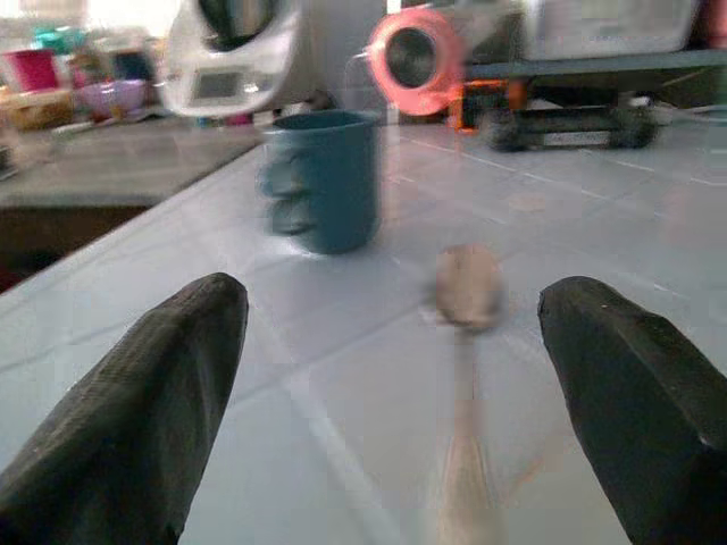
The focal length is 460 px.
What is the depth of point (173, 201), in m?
0.482
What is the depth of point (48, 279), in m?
0.333
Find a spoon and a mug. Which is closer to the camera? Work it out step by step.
Spoon: pixel (466, 296), depth ≈ 24.9 cm
Mug: pixel (323, 177), depth ≈ 28.9 cm
Depths: 24.9 < 28.9
Closer to the camera: spoon
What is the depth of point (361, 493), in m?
0.156
